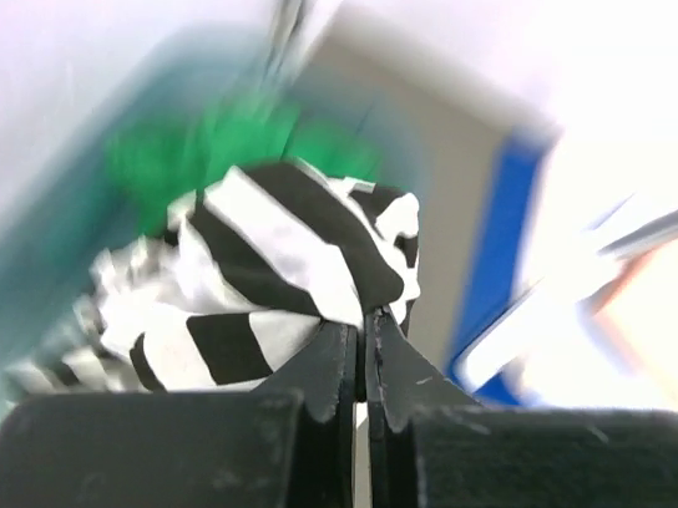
1. Out of pixel (251, 247) and pixel (587, 147), which is closer in?
(A) pixel (587, 147)
(B) pixel (251, 247)
B
2. Out of pixel (354, 360) and pixel (277, 245), which is closer in?
(A) pixel (277, 245)
(B) pixel (354, 360)
B
3. Out of pixel (401, 367) and pixel (434, 18), which is closer in?
(A) pixel (401, 367)
(B) pixel (434, 18)
A
4. Q: distance between pixel (401, 367) and pixel (367, 330)?
1.0 in
5. distance camera pixel (367, 330)
(A) 7.0 in
(B) 1.9 in
(C) 4.5 in
(D) 2.9 in
C
